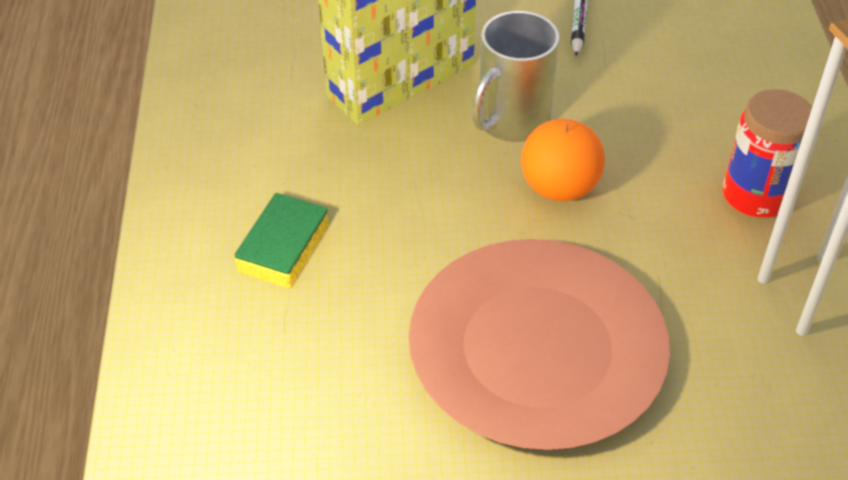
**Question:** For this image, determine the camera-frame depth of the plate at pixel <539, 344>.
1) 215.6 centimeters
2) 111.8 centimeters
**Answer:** 2)

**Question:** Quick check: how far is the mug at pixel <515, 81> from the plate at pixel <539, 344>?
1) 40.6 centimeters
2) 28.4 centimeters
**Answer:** 2)

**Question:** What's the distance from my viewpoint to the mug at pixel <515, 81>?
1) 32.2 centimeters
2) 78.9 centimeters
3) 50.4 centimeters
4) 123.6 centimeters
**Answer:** 4)

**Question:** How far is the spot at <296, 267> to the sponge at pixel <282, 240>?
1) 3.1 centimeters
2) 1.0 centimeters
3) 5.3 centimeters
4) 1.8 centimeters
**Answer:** 1)

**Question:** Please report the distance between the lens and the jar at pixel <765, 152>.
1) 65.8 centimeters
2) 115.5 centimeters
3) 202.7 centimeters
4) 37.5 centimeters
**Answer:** 2)

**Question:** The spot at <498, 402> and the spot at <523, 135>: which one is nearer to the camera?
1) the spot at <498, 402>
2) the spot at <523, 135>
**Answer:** 1)

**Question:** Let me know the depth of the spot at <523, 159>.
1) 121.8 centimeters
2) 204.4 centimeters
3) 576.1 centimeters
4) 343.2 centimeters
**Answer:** 1)

